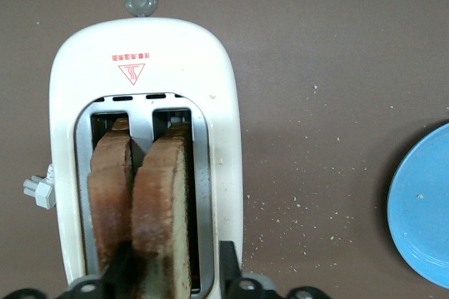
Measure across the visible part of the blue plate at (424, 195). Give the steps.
Physical span ≈ 15.6 cm
Edges: (424, 138), (424, 276)
Apparent span = 276 − 138 = 138 px
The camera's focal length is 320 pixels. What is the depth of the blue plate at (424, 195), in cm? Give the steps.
Depth = focal length × physical span / apparent span = 320 × 15.6 / 138 = 36.2 cm
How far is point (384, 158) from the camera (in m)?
0.367
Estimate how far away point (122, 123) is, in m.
0.223
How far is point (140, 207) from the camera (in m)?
0.144
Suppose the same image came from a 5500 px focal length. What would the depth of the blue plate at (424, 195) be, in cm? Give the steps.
Depth = focal length × physical span / apparent span = 5500 × 15.6 / 138 = 621.7 cm
